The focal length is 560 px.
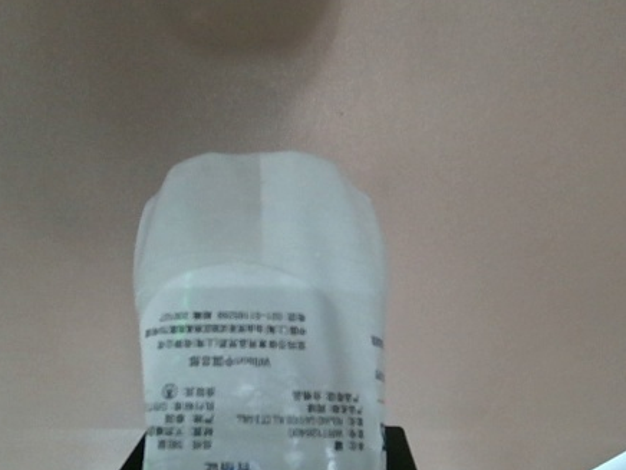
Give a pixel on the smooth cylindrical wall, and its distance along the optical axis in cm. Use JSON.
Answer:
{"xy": [256, 342], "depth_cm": 12.0}

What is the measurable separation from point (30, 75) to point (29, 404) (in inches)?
12.71

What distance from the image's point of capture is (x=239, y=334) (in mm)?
120

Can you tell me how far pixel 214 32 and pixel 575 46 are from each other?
5.29 inches

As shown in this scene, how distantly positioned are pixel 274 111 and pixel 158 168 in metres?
0.061

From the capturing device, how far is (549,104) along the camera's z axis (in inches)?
9.17

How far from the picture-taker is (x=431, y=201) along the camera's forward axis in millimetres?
277

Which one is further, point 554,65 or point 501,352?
point 501,352

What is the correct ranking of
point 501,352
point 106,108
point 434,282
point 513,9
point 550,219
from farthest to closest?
point 501,352
point 434,282
point 550,219
point 106,108
point 513,9

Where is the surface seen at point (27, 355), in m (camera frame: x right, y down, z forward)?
(-0.195, 0.083, 0.375)

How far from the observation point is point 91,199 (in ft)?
0.858

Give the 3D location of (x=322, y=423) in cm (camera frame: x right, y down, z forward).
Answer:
(0.2, 4.0, 11.5)

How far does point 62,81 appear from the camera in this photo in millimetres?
212

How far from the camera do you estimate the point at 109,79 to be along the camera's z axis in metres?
0.212

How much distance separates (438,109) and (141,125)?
0.122 metres

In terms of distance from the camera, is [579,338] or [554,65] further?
[579,338]

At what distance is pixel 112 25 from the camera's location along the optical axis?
196 millimetres

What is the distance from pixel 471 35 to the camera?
20.7 centimetres
